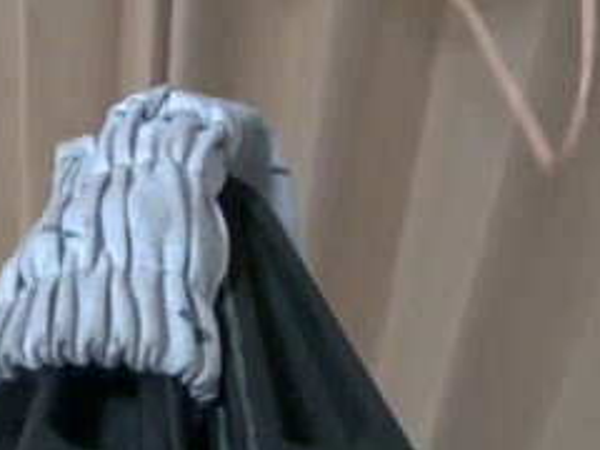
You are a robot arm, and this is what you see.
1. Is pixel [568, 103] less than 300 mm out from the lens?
No
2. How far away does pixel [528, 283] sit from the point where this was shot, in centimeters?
87.0 cm
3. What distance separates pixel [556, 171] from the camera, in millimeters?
804 mm
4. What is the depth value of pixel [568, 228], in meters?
0.825 m
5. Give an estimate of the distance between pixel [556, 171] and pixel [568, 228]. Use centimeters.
5.9 cm
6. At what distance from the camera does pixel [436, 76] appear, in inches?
31.4 in
